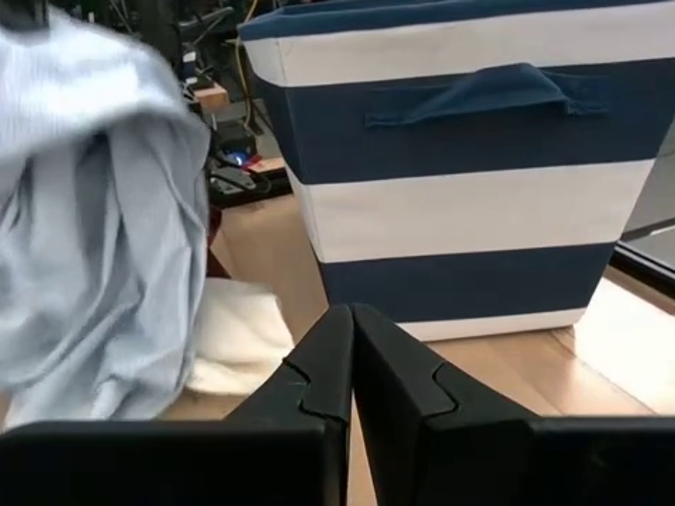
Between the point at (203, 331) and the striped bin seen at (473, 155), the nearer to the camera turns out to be the striped bin seen at (473, 155).
